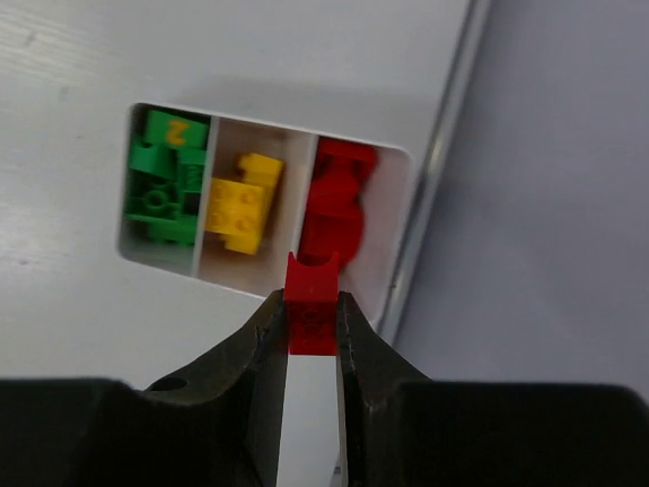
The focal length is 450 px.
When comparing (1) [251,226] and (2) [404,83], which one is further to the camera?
(2) [404,83]

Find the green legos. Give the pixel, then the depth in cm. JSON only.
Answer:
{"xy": [165, 180], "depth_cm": 28.5}

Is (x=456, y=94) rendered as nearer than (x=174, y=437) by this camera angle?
No

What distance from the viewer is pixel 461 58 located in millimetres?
353

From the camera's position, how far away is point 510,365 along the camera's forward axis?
0.281 metres

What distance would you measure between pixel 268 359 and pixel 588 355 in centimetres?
20.8

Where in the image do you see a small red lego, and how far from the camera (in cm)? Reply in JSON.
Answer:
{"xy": [313, 316], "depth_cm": 11.6}

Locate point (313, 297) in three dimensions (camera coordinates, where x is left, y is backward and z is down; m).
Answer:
(0.003, -0.128, 0.016)

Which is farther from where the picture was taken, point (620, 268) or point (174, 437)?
point (620, 268)

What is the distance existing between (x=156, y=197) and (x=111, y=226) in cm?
6.6

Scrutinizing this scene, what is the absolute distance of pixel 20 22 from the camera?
0.279 m

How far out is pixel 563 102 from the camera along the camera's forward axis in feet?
0.897

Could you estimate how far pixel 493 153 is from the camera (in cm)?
33.4

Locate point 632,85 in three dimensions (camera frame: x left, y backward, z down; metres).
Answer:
(-0.162, -0.229, -0.083)

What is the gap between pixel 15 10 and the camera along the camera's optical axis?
27.6 centimetres

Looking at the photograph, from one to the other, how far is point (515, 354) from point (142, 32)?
322mm

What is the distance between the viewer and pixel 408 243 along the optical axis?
1.279 feet

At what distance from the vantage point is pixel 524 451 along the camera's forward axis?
0.100 feet

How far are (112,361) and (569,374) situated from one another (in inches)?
12.64
